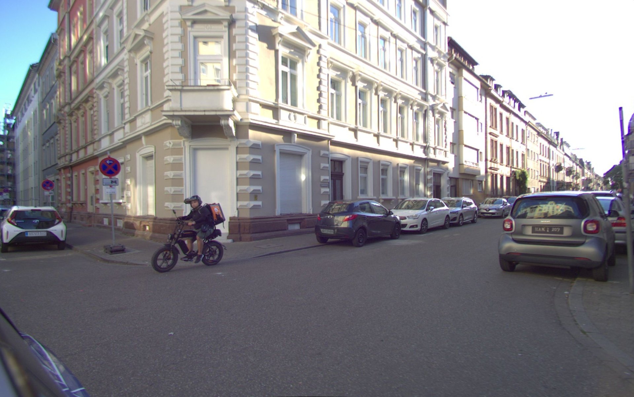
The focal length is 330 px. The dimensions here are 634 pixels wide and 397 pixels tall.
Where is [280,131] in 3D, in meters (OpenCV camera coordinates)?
(-1.23, -2.48, 12.78)

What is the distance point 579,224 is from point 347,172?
11168 millimetres

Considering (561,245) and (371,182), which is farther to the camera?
(371,182)

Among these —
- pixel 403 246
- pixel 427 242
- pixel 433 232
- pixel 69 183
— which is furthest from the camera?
pixel 69 183

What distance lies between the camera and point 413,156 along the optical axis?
21.1m

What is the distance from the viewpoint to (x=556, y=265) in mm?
5821

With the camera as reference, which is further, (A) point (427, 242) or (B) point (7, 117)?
(B) point (7, 117)

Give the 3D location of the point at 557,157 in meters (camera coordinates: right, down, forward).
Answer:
(52.37, -8.18, 70.20)

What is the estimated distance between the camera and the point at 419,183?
2242 cm

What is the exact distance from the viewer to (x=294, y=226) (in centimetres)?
1328

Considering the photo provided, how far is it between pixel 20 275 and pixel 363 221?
340 inches

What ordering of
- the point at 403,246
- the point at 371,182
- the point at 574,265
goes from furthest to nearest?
the point at 371,182 > the point at 403,246 > the point at 574,265

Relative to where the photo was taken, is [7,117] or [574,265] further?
[7,117]

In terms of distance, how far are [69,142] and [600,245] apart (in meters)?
29.9

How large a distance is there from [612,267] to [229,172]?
10.3 metres

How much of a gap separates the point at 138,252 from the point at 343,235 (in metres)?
6.29

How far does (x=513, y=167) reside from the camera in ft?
134

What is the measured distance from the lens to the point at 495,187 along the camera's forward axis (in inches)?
1389

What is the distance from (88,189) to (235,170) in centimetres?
1473

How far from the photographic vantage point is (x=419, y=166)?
22.1 metres

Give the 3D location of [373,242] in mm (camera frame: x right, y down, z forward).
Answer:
(2171, 1552, 11618)

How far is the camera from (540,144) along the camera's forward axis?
55569mm

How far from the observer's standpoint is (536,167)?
5245 centimetres
